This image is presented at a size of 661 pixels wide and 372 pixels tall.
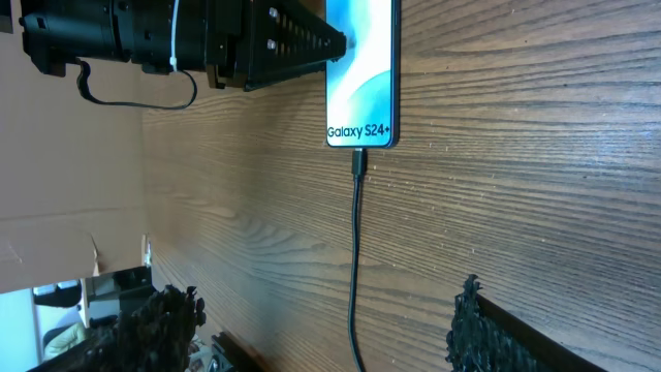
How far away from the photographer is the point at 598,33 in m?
0.165

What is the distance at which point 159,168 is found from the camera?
0.708m

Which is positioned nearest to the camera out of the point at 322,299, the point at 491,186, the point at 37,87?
the point at 491,186

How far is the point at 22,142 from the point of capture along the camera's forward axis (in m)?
0.649

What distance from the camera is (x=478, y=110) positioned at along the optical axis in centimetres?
21.1

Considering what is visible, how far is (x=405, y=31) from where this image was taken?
24.5cm

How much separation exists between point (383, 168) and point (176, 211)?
515 millimetres

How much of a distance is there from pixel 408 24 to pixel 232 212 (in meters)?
0.339

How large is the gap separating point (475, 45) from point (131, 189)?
2.661 ft

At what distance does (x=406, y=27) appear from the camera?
244 millimetres

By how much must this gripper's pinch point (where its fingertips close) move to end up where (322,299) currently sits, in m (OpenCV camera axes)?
(-0.005, 0.082, 0.246)

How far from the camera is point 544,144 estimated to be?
186 mm

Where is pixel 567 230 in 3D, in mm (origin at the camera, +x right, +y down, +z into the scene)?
(131, 25, 181)

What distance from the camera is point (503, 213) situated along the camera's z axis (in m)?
0.205

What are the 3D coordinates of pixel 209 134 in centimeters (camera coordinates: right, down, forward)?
(-18.2, -7.6, 51.2)

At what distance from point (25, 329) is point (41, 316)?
131 mm

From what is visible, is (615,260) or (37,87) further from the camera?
(37,87)

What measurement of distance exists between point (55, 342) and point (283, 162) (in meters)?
3.588

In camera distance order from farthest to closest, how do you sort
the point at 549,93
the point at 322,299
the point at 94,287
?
the point at 94,287
the point at 322,299
the point at 549,93

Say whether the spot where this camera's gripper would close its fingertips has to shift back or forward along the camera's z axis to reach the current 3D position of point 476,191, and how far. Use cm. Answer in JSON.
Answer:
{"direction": "forward", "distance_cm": 12.1}

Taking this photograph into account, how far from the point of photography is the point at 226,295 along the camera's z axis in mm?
510

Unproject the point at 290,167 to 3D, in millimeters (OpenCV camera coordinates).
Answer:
(-40, -18, 362)

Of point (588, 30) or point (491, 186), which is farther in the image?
point (491, 186)

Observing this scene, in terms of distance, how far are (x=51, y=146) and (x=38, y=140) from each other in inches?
0.87

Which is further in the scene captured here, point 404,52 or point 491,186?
point 404,52

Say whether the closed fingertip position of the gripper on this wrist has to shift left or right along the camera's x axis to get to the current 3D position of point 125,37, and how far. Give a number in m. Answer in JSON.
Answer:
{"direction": "left", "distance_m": 0.133}

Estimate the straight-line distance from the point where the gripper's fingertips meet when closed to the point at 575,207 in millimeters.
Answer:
158
